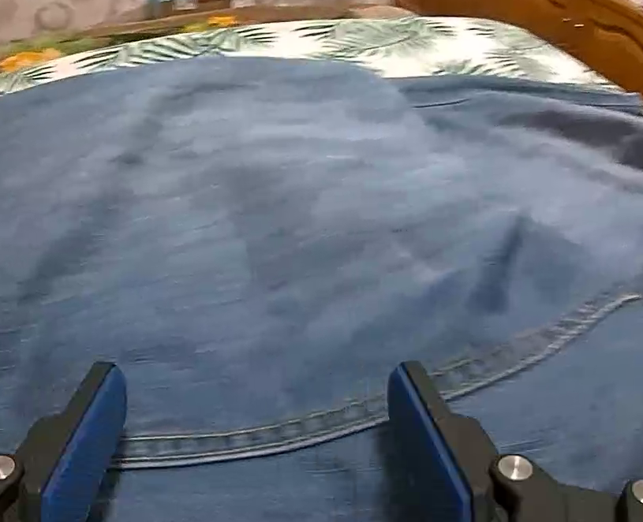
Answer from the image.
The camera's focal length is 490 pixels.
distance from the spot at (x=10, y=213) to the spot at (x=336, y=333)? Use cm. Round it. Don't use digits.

Thirteen centimetres

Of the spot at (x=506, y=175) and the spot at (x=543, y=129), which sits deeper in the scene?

The spot at (x=543, y=129)

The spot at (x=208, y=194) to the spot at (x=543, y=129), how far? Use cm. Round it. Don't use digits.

Twenty-four centimetres

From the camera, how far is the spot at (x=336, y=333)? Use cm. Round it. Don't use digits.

Fifteen centimetres

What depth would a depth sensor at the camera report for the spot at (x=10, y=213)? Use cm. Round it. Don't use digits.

Seventeen centimetres

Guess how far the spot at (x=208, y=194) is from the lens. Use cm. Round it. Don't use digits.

Eighteen centimetres

